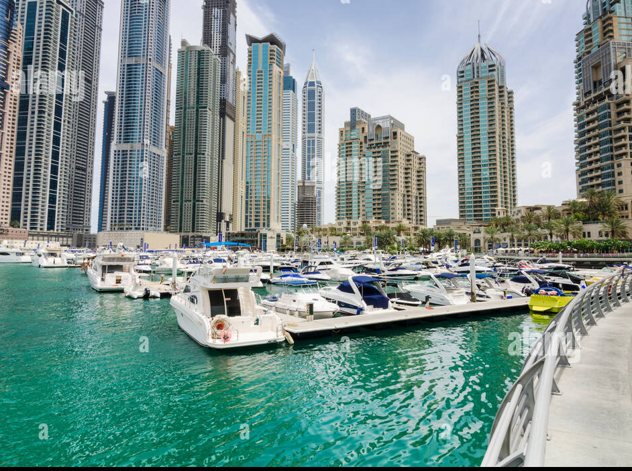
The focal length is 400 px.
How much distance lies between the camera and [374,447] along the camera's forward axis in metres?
10.4

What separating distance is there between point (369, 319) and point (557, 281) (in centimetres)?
1895

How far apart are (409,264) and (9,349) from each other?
2541 inches

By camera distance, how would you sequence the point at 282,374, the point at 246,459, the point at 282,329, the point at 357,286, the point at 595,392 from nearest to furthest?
the point at 595,392 → the point at 246,459 → the point at 282,374 → the point at 282,329 → the point at 357,286

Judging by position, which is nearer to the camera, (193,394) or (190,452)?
(190,452)

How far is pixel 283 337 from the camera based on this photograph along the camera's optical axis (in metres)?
21.3

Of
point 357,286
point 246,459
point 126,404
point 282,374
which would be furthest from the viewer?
point 357,286

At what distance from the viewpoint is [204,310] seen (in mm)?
21980

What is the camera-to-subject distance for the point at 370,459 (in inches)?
390

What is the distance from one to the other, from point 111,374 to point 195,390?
437 cm

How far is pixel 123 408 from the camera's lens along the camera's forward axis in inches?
540

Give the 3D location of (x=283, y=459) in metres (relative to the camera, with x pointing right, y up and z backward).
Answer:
(-0.73, -5.33, -10.20)

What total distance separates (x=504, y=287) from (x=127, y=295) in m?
36.4

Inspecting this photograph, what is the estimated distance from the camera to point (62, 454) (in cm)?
1091

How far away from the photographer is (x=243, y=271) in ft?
72.8

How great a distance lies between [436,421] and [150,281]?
49.2m

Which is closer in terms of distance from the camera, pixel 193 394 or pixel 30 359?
pixel 193 394

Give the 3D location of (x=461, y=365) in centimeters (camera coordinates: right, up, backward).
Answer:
(629, -553, -1724)

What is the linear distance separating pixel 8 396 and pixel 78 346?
7.18 meters

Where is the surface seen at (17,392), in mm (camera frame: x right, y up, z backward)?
(-10384, -5448, -15451)

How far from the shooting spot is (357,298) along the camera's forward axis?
27520 mm

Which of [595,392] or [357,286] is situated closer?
[595,392]

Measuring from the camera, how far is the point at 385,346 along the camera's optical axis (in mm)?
20950
